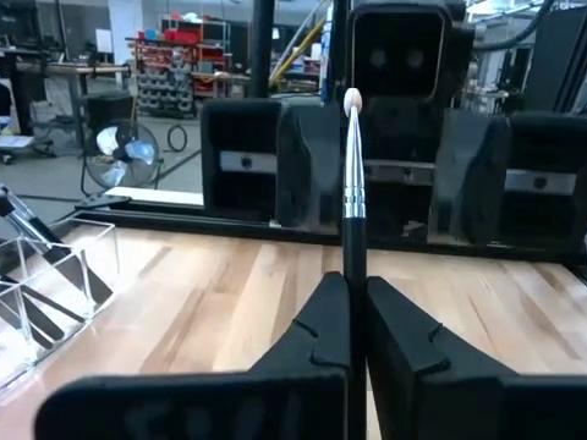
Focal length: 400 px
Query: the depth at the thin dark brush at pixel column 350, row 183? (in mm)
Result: approx. 105 mm
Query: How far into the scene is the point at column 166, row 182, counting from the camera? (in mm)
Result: approx. 3044 mm
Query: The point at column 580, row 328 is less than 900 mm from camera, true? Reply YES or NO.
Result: YES
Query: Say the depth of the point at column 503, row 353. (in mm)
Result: approx. 373 mm
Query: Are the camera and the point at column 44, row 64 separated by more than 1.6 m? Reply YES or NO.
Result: YES
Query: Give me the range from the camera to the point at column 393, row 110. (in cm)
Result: approx. 19.5 cm
